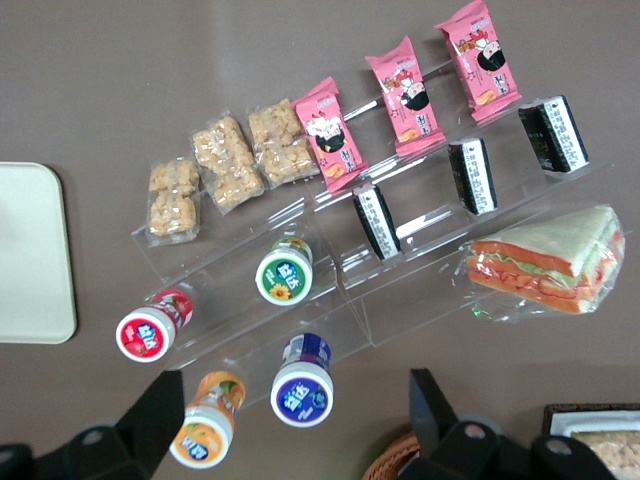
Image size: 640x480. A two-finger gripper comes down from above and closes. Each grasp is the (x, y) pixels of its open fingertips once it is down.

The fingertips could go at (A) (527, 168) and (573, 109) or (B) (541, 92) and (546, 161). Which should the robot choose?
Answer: A

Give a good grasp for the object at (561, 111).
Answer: [[515, 147], [574, 106]]

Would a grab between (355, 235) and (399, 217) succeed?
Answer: Yes

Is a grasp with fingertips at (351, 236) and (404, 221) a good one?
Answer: Yes

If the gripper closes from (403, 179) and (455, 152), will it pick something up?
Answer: No

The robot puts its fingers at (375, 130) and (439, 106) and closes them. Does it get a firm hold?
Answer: Yes

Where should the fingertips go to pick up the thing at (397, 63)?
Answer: [[376, 116], [429, 92]]

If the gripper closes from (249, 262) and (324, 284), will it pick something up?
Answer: Yes

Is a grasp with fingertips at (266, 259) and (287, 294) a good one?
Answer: No

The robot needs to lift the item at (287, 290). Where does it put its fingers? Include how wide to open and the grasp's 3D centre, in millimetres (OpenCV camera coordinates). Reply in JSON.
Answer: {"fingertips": [[255, 256], [320, 285]], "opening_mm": 76, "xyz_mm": [-38, 32, 409]}

